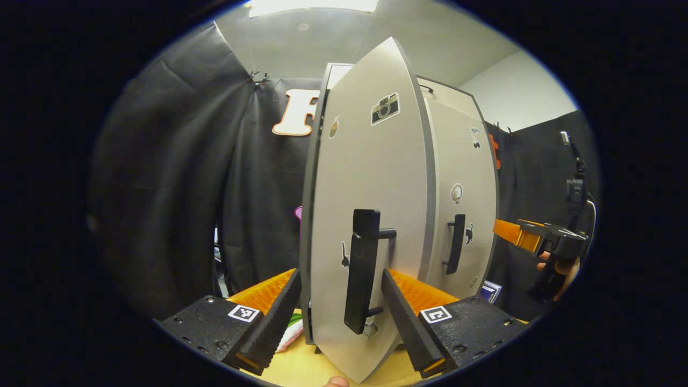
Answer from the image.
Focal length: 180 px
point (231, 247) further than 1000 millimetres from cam nope
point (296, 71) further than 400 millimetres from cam yep
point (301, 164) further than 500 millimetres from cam yep
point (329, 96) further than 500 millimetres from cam nope
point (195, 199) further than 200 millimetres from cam yep
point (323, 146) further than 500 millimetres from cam nope
